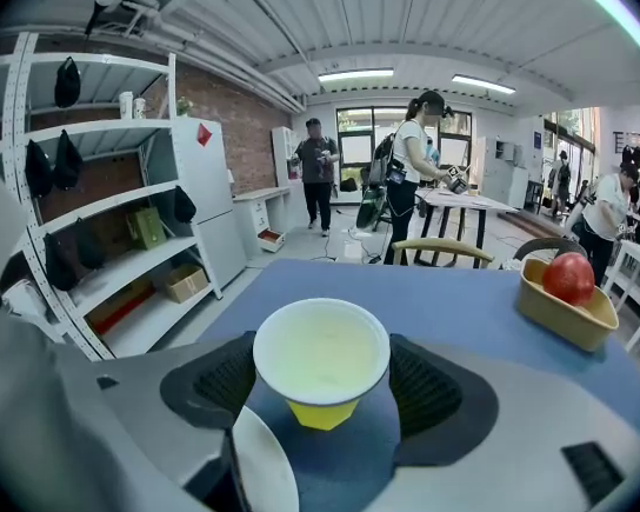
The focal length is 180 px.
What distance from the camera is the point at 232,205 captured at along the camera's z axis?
5.287ft

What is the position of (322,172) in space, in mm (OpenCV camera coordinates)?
(41, -1173, 2342)

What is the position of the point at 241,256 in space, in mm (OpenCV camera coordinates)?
(-852, 4, 1846)

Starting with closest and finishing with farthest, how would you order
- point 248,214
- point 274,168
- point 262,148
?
1. point 248,214
2. point 262,148
3. point 274,168

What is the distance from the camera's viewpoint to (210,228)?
137.8 centimetres

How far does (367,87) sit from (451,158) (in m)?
2.684

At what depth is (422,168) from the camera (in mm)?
967

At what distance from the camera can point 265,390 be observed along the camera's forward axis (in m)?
0.142

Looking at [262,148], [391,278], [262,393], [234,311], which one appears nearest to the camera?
[262,393]

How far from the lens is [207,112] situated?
64.17 inches

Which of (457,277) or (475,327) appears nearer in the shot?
(475,327)

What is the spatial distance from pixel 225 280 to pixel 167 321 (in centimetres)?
66.5

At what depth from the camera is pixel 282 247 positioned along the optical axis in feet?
7.915

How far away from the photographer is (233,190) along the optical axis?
2.338 metres

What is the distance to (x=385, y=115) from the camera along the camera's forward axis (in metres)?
3.505

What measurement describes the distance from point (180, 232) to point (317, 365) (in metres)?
1.674

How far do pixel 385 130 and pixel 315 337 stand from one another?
505.9cm

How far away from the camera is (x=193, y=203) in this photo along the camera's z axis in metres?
1.068

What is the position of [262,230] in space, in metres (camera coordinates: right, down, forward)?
(-0.765, -0.344, 2.299)

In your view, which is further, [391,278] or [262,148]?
[262,148]

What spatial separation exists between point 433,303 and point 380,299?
7.5 cm

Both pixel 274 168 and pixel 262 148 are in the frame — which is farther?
pixel 274 168

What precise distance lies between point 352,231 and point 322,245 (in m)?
0.671
